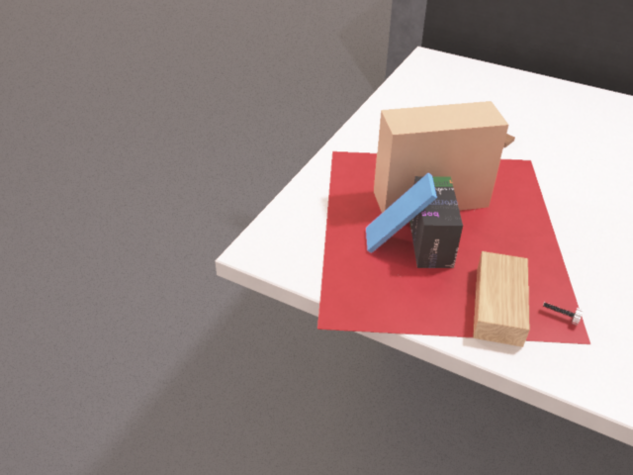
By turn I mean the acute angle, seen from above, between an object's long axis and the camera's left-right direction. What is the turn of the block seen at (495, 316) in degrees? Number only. 77
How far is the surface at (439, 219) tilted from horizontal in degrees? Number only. 0
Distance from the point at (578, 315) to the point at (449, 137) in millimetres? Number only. 262
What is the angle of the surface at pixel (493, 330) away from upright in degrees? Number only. 0
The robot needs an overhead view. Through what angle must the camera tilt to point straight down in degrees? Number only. 48
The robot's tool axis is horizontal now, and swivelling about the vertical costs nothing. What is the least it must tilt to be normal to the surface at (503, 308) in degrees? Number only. 90
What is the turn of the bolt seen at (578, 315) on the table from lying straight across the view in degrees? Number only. 29
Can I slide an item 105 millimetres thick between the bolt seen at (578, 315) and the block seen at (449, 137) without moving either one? Yes.
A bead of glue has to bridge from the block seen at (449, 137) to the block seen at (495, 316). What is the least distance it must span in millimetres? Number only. 114
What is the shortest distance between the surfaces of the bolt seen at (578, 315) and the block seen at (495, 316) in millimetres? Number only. 20
